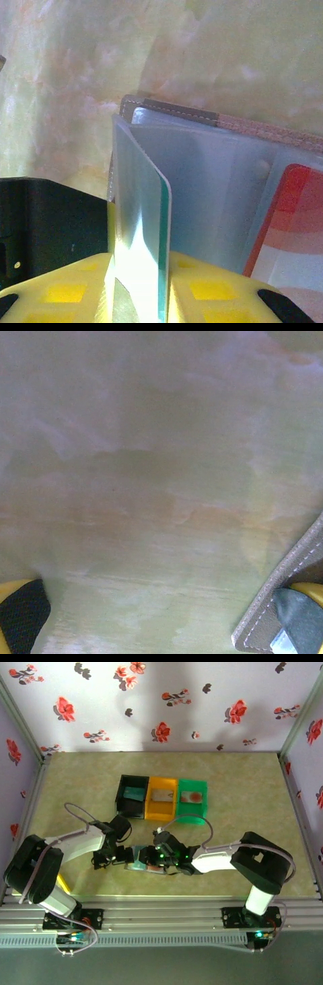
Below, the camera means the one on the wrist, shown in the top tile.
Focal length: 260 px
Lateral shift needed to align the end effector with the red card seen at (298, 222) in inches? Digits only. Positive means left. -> -1.9
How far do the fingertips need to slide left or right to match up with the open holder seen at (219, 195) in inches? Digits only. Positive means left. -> -1.2
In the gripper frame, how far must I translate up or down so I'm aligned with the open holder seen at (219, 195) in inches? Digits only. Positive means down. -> -0.7
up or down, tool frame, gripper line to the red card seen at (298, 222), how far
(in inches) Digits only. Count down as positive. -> -0.9
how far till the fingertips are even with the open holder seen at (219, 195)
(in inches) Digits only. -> 0.7
